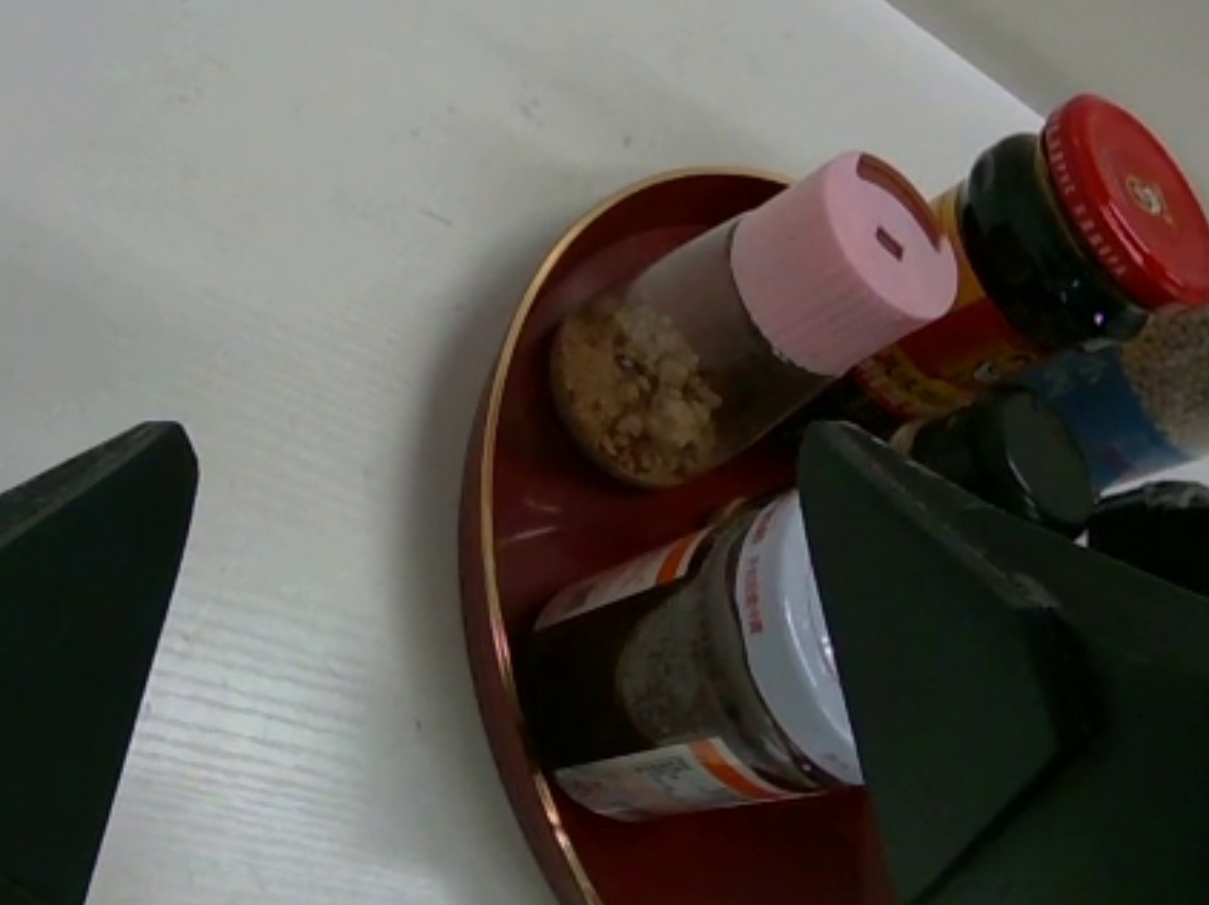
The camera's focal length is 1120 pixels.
the jar at (677, 365) depth value: 29.6 cm
farther from lens, the pink cap at (843, 264) or the red tray at (760, 897): The red tray
the jar at (677, 365)_width: 5.1 cm
distance the pink cap at (843, 264) to the jar at (677, 365): 5.8 cm
the jar at (677, 365) long side: 11.4 cm
